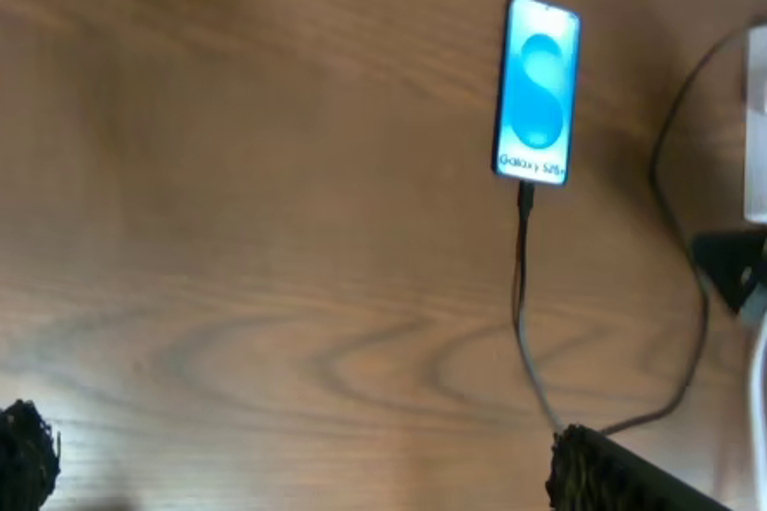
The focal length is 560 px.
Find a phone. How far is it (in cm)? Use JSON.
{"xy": [542, 26], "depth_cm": 49.2}
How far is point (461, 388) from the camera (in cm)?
47.3
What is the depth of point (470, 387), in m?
0.476
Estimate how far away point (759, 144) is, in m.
0.571
